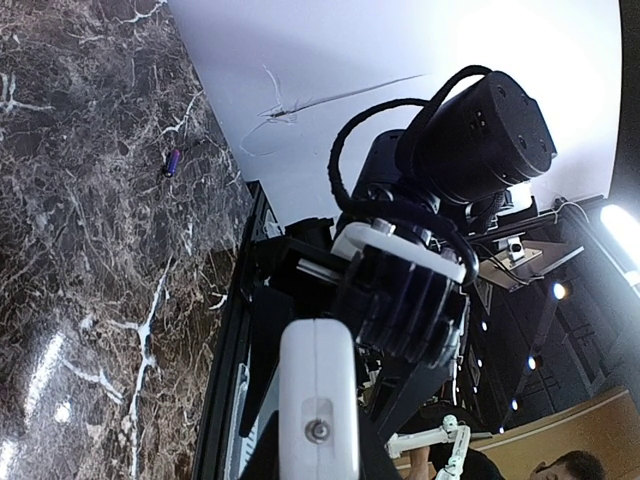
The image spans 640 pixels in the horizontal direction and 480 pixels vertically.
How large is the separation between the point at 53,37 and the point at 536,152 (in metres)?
0.368

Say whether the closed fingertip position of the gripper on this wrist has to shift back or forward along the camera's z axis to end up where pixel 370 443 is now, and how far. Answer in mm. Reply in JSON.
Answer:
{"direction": "back", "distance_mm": 22}

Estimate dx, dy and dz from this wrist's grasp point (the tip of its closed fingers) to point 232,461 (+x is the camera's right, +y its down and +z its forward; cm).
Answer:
(-9.4, 20.0, 24.2)

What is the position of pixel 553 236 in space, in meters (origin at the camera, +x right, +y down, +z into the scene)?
(0.637, -0.013, 0.751)

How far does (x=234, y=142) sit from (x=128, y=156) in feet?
1.255

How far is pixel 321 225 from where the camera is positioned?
0.513 metres

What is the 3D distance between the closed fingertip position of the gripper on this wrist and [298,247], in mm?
91

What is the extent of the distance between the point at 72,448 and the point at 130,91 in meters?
0.347

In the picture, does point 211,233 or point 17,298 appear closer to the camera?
point 17,298

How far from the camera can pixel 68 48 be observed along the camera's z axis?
0.223 meters

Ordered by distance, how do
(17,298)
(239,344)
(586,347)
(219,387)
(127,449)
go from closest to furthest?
1. (17,298)
2. (127,449)
3. (219,387)
4. (239,344)
5. (586,347)

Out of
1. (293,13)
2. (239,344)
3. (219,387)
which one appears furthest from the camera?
(293,13)

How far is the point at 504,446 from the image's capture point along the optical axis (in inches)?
98.28

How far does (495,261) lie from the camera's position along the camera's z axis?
815mm

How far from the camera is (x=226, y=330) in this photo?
428 millimetres

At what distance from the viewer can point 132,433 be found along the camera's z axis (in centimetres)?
21.6

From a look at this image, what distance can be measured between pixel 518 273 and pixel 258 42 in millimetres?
788

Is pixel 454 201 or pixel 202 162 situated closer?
pixel 454 201

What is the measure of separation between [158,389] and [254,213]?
0.424 metres

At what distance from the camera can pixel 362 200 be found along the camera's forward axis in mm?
195

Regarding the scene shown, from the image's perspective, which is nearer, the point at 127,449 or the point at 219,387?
the point at 127,449

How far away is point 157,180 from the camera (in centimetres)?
35.1

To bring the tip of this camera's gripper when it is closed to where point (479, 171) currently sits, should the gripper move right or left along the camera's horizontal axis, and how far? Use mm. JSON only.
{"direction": "right", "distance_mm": 79}

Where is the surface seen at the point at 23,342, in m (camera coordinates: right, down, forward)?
(-0.176, 0.062, 0.152)

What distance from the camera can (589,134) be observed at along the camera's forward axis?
622 millimetres

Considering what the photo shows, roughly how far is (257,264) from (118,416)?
36.5cm

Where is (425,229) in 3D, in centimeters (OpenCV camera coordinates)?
(6.3, -0.7, 18.3)
